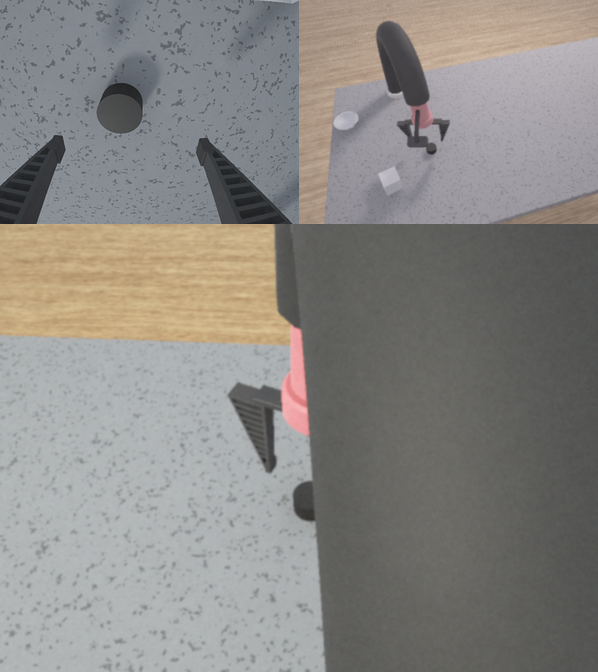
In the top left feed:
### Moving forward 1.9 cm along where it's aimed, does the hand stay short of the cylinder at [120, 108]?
yes

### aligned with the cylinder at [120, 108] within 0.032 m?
yes

